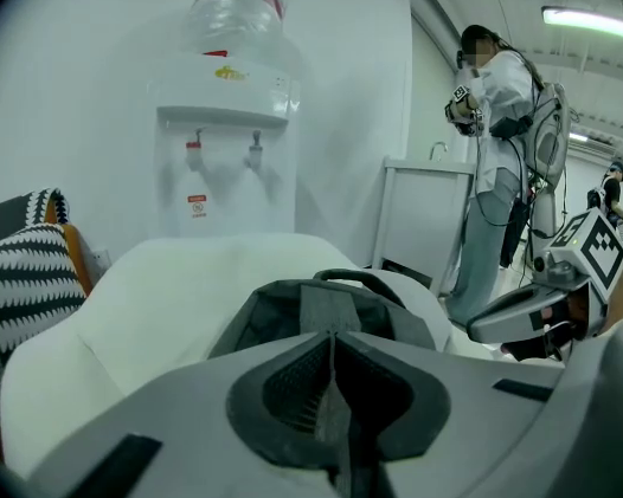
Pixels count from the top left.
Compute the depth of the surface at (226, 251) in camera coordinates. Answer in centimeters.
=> 25.3 centimetres
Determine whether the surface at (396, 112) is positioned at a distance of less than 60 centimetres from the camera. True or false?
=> false
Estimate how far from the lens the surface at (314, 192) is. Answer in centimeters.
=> 76.4 centimetres
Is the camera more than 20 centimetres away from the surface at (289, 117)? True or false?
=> true
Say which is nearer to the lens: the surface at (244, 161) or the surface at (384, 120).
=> the surface at (244, 161)
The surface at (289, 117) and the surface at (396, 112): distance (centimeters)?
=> 93.7 centimetres
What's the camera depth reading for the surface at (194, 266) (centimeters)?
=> 22.3 centimetres
